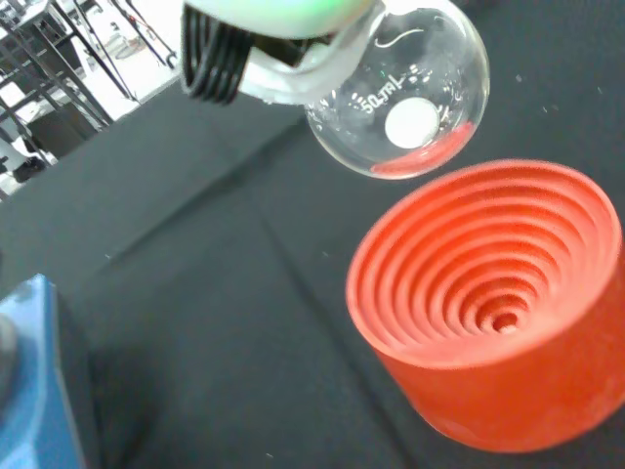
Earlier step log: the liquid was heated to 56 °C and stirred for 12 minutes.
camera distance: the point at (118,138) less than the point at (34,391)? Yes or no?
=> no
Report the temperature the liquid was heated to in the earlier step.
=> 56 °C
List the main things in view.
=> Glass flask, red ribbed stand, blue object, gripper, black cloth surface
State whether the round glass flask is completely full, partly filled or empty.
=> Partly filled, with a little liquid
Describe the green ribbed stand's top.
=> The stand is red, not green; its top is a hollow with concentric ridges
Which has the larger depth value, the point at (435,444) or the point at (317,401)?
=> point at (317,401)
